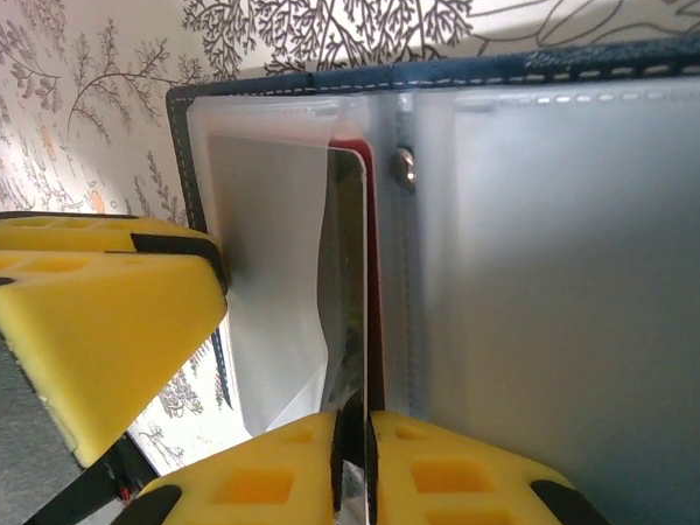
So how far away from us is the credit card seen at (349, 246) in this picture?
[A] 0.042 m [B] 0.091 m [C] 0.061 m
[B]
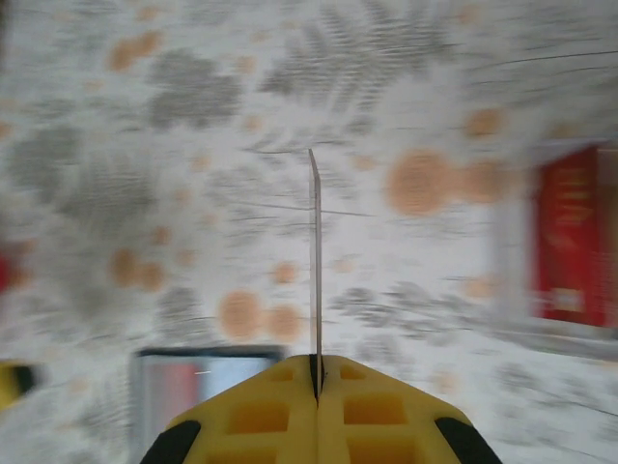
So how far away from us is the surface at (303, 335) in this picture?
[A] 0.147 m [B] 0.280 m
[B]
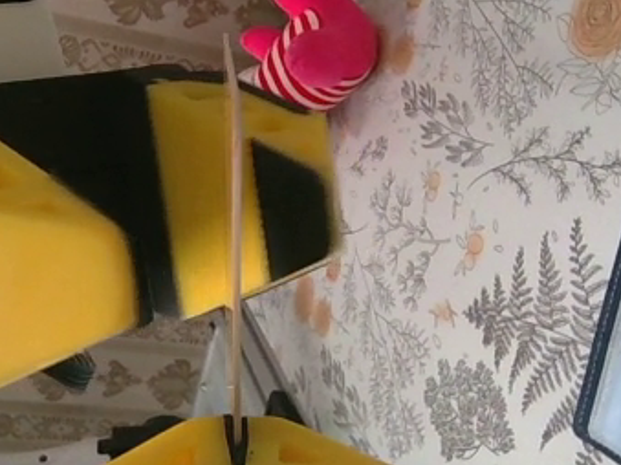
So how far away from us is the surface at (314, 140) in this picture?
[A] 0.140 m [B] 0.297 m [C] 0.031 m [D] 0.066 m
[A]
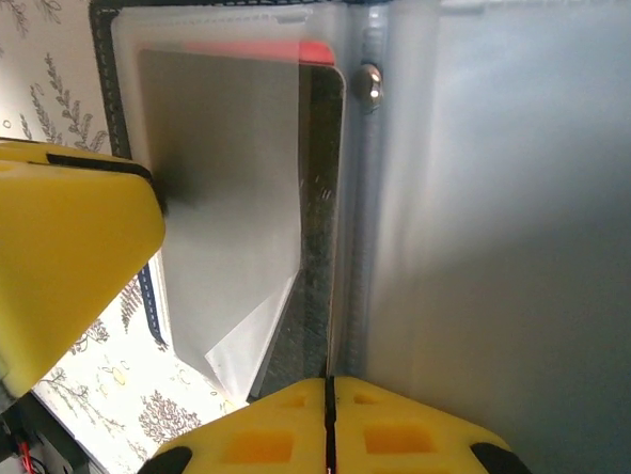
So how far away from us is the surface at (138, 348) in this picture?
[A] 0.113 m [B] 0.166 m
[B]
